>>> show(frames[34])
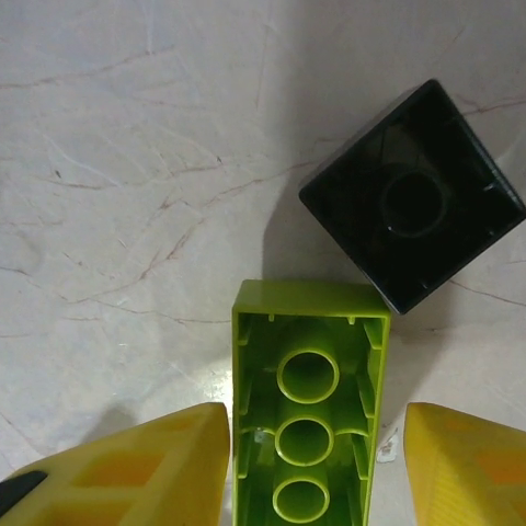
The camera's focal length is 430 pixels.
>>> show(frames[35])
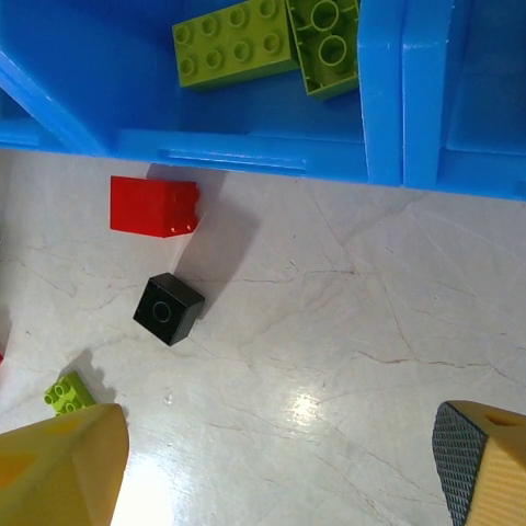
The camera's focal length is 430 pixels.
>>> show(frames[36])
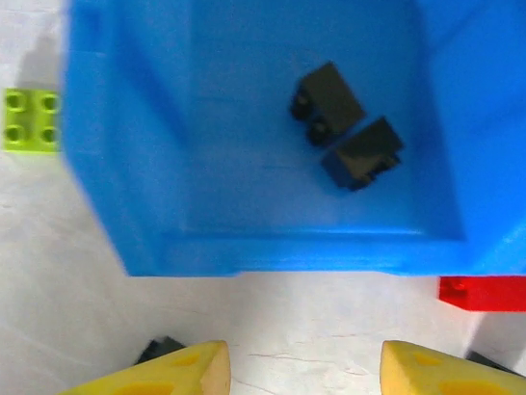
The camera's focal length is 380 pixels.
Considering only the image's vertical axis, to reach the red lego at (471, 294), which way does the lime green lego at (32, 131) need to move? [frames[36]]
Down
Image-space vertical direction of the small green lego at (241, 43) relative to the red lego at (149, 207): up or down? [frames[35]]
Up
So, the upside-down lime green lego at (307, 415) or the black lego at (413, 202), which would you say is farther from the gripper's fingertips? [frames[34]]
The black lego
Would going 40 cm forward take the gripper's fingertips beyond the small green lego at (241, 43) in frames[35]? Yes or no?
Yes
